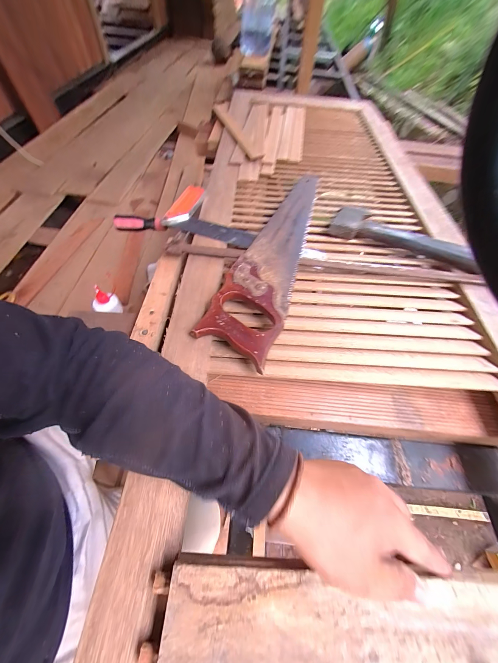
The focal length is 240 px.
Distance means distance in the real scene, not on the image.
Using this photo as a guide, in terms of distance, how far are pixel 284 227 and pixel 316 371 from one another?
0.867 feet

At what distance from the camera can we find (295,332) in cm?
35.1

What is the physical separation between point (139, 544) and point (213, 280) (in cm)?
32.1

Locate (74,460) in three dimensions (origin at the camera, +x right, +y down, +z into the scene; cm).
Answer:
(-27.7, 20.5, 38.6)

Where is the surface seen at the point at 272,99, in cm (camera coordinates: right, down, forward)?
(7.8, -77.8, 81.3)

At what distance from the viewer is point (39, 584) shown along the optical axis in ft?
0.812

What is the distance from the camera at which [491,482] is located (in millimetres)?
328

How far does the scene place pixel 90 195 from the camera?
4.058ft

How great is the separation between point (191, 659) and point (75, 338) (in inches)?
9.93

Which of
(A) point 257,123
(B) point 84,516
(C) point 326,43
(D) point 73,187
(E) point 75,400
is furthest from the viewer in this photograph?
(C) point 326,43

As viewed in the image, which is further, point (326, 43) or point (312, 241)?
point (326, 43)

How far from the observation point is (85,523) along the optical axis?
373mm

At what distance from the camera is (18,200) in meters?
1.155

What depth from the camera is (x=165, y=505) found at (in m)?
0.227

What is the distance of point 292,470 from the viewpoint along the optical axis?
187 mm

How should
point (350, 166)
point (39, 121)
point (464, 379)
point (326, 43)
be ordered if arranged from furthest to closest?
1. point (326, 43)
2. point (39, 121)
3. point (350, 166)
4. point (464, 379)

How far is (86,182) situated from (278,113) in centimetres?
112.1

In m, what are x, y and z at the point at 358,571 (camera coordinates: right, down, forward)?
(0.073, 0.161, 0.163)

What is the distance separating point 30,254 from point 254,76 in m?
1.961

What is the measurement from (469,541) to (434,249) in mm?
415

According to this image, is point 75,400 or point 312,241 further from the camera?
point 312,241

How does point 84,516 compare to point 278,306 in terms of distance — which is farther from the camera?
point 84,516

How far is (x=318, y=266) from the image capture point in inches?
15.79
